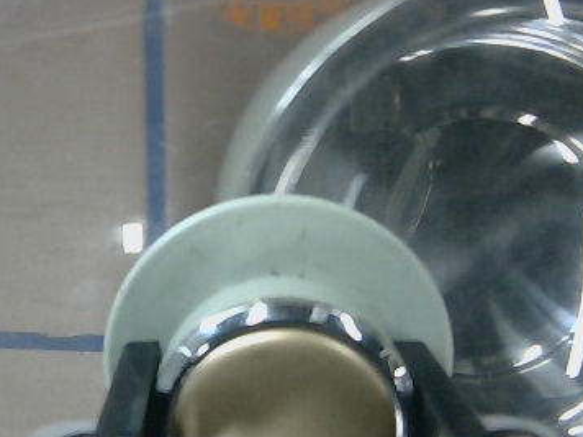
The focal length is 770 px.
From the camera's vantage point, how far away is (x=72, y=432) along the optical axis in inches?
4.53

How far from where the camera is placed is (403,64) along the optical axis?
8.71 inches

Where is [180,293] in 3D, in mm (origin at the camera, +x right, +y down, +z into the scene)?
(-22, 15, 148)

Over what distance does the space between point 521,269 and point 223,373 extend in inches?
5.83

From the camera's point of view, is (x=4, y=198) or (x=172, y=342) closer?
(x=172, y=342)

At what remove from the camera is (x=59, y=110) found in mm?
393

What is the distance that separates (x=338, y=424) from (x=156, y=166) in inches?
12.03

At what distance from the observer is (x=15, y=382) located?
1.332 feet

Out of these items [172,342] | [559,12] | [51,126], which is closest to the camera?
[172,342]

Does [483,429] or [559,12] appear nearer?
[483,429]

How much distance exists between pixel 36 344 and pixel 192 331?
1.061ft

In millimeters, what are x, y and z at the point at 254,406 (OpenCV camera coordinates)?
(-6, 31, 127)

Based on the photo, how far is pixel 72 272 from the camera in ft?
1.37

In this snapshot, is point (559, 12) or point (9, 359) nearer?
point (559, 12)

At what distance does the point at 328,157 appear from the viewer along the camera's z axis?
8.82 inches

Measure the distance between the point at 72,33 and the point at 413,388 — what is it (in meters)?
0.30

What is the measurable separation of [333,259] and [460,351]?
4.63 inches

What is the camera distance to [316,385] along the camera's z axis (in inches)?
5.01

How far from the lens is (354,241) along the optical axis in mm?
148

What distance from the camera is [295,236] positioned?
147 mm

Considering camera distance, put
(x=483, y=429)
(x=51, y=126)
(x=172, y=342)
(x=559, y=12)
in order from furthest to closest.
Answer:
1. (x=51, y=126)
2. (x=559, y=12)
3. (x=172, y=342)
4. (x=483, y=429)

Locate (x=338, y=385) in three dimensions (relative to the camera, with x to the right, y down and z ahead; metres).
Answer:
(0.008, 0.027, 0.127)

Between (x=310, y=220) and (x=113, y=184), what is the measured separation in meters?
0.29
